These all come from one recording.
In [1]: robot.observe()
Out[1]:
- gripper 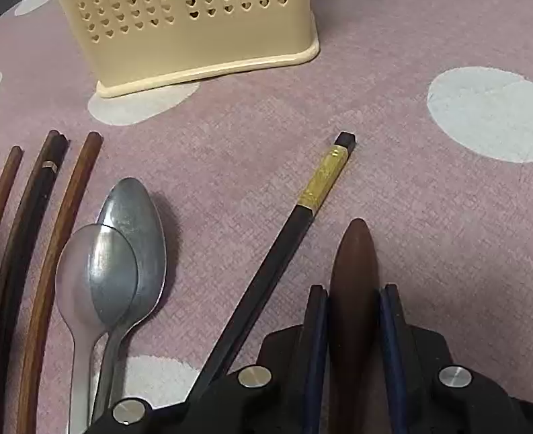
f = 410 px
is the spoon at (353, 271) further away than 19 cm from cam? nope
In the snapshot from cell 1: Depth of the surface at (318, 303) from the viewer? about 11.1 cm
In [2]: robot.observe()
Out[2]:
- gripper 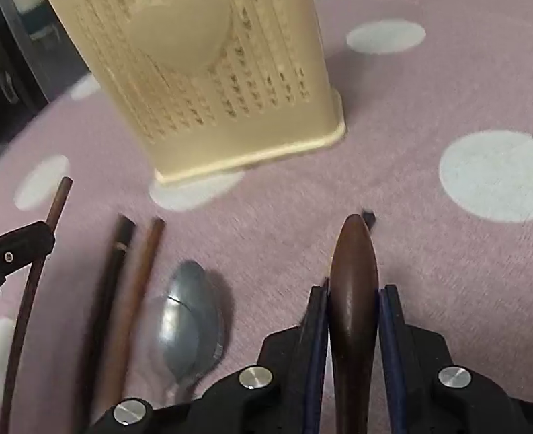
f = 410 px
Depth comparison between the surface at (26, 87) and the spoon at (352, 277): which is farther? the surface at (26, 87)
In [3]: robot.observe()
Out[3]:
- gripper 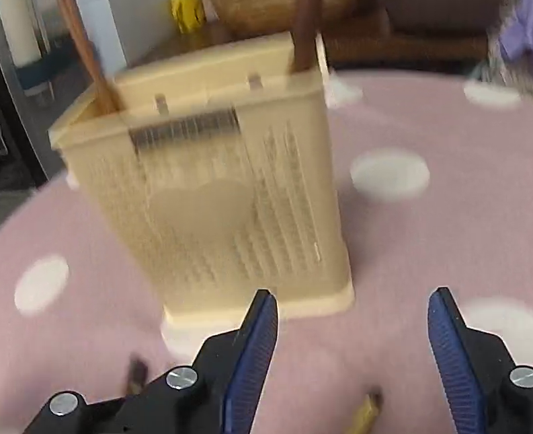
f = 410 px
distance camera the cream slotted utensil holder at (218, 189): about 20.1 cm
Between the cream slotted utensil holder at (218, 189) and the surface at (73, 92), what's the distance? about 94.1 cm
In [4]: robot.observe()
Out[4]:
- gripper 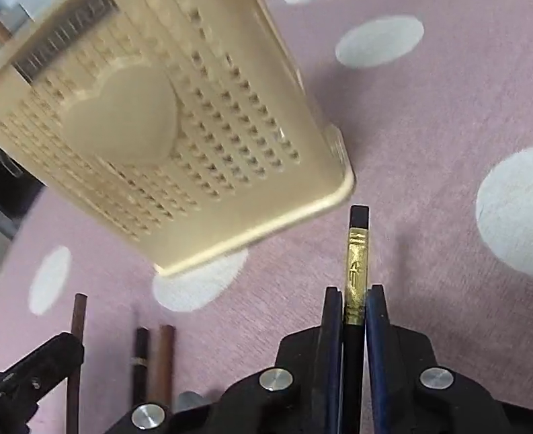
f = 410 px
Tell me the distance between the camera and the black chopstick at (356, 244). about 13.3 cm
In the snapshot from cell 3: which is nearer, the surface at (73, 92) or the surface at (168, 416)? the surface at (168, 416)
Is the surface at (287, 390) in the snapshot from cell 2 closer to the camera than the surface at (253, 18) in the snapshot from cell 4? yep
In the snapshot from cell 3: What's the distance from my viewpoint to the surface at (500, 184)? about 30.8 cm
